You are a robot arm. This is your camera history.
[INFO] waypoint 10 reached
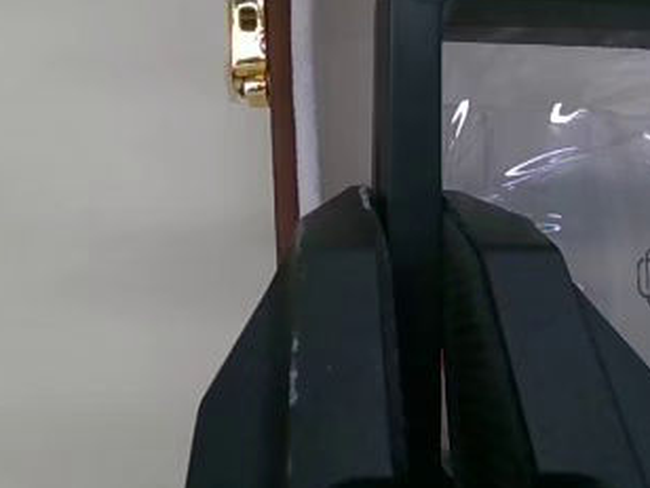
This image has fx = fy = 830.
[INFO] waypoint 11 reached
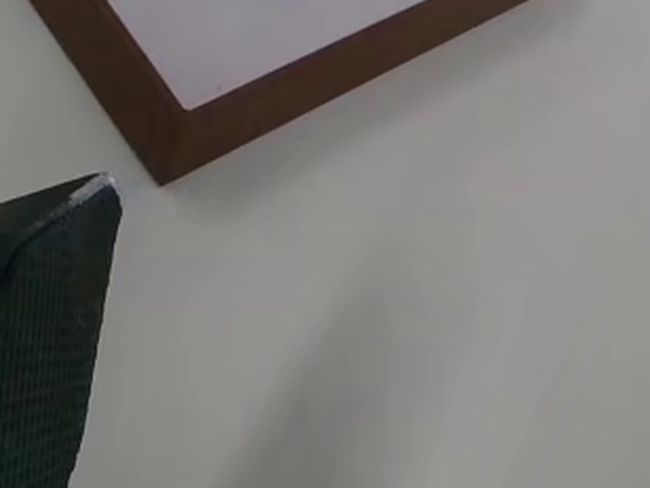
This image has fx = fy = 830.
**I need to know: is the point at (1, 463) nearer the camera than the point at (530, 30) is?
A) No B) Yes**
B

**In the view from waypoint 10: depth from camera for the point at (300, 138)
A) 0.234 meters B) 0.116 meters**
B

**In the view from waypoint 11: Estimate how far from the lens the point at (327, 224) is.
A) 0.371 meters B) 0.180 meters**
B

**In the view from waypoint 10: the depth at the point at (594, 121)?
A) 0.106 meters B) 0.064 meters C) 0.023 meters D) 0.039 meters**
A

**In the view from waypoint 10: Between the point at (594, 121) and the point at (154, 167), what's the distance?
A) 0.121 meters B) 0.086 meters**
B

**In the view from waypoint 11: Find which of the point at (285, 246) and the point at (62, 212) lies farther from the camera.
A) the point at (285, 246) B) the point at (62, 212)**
A

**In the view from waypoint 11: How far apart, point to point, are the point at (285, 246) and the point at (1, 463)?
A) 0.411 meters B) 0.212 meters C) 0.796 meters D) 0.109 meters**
D

